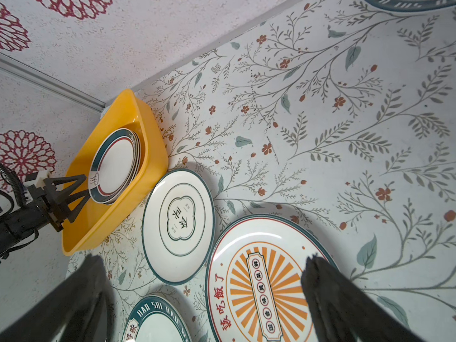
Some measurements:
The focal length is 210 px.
What's the left-right separation from the fingertips to the top plate near (155, 323)? [centimetres] Tell me briefly.
For the top plate near (155, 323): 8.8 centimeters left.
After going 20 centimeters forward, am I still short of the top plate near (155, 323)? (Y/N)
N
Along the gripper frame's vertical axis, how far is the top plate near (155, 323) from where the gripper points? [centimetres] Answer in a sentence.
Shift 31.8 centimeters down to line up.
